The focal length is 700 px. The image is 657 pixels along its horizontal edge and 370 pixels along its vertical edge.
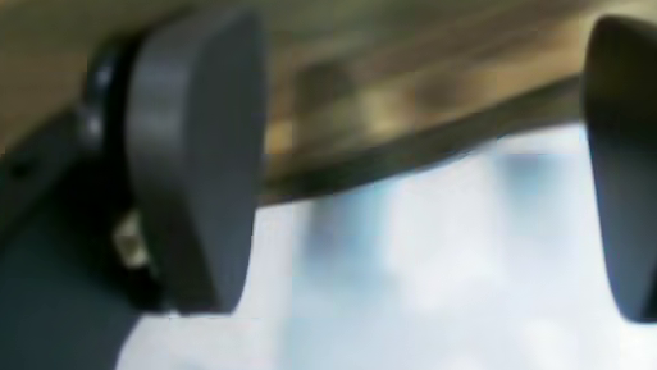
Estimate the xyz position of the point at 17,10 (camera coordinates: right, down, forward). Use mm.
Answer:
(-76, -44, 182)

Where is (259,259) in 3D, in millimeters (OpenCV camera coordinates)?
(-17, 19, 187)

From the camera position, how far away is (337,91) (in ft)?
0.55

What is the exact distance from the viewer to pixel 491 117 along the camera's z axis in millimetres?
163

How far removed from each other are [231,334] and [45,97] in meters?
0.08

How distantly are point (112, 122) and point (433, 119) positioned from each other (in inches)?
3.73

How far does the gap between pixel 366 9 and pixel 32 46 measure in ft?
0.28

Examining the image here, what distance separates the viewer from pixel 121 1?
0.578 feet

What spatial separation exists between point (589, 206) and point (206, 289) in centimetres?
10.8

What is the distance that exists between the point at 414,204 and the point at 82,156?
0.338 feet

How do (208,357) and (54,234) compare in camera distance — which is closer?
(54,234)

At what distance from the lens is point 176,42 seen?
88 millimetres

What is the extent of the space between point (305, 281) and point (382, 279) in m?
0.02

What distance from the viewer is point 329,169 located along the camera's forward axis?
0.17 m

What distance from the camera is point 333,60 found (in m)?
0.17

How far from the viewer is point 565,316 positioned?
6.88 inches

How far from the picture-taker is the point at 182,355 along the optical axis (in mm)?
198

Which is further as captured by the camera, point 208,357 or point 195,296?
point 208,357

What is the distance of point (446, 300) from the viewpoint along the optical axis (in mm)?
180

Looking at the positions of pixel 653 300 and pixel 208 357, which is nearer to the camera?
pixel 653 300

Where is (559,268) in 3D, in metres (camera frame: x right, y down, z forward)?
(0.058, 0.021, 0.172)
